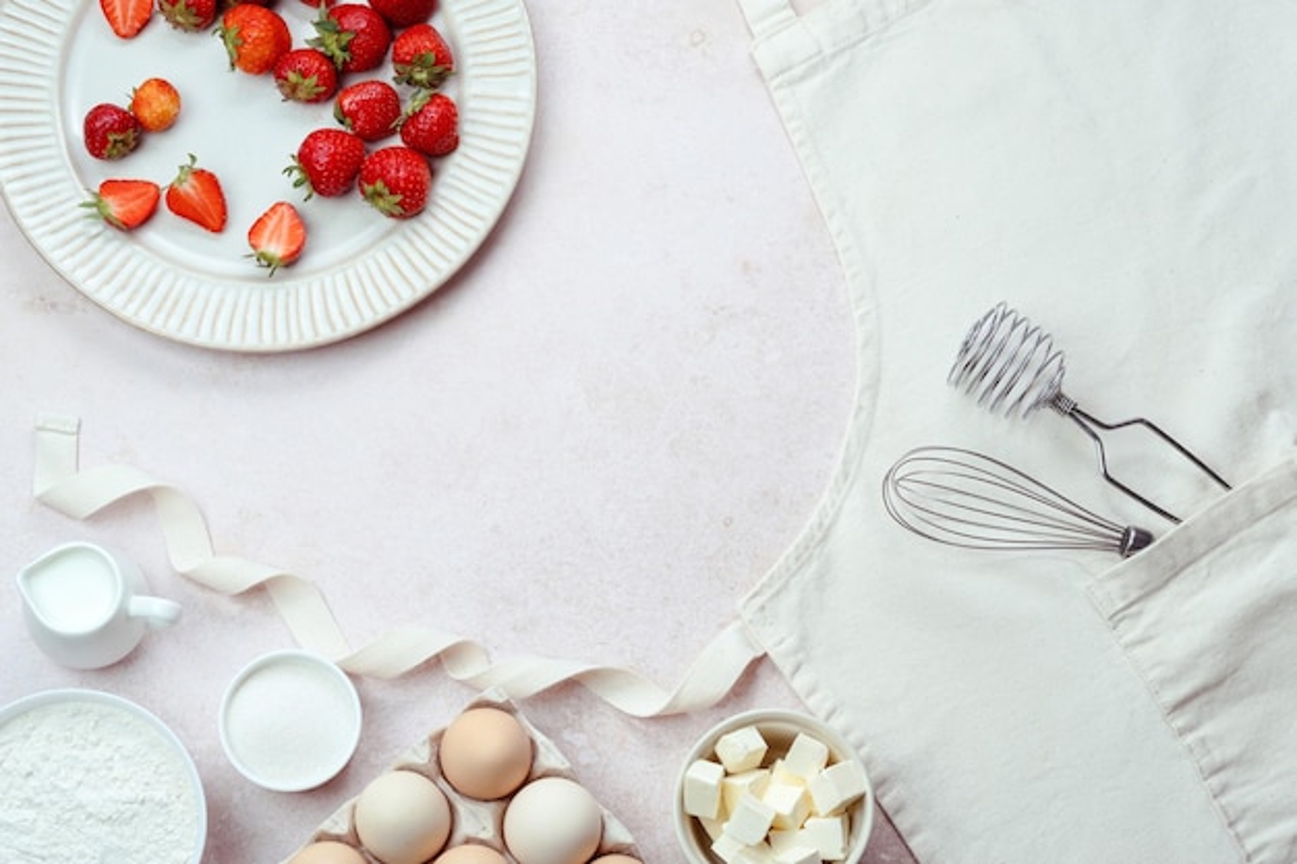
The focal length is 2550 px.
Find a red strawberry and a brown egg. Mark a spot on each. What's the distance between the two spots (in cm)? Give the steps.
Red strawberry: pixel (125, 202), depth ≈ 125.8 cm
Brown egg: pixel (485, 753), depth ≈ 118.9 cm
Gap in the image plane ≈ 32.0 cm
Depth gap = 125.8 - 118.9 = 6.9 cm
Straight-line distance = sqrt(gap in the image plane^2 + depth gap^2) = sqrt(32.0^2 + 6.9^2) = 32.7 cm
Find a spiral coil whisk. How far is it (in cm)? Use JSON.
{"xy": [1039, 384], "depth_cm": 125.0}
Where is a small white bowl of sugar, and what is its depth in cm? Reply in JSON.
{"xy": [291, 722], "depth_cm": 123.0}
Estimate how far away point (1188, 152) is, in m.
1.27
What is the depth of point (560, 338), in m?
1.28
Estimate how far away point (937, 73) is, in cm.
128.6
